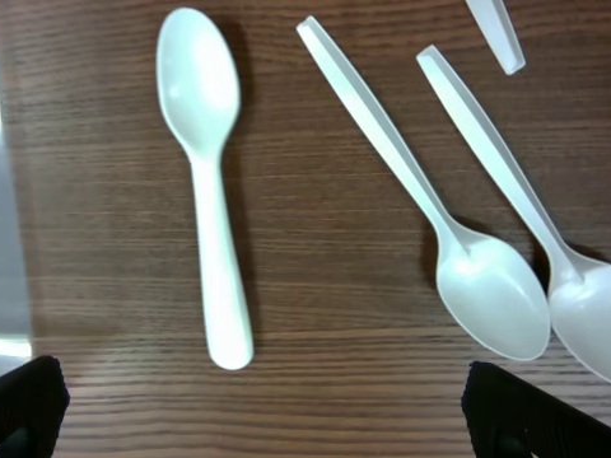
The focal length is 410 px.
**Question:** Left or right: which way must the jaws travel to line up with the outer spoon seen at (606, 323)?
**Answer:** right

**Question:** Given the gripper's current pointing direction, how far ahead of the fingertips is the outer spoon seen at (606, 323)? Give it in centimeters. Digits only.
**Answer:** 6.8

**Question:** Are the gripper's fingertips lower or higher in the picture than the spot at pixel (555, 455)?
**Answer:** higher

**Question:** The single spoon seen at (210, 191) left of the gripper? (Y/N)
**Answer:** Y

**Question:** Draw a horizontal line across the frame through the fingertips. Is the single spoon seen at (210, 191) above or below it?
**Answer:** above

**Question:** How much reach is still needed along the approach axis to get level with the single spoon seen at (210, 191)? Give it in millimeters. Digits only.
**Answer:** 94

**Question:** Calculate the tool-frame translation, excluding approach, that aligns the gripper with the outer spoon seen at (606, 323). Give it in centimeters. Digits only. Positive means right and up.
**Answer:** [14.3, -3.6]

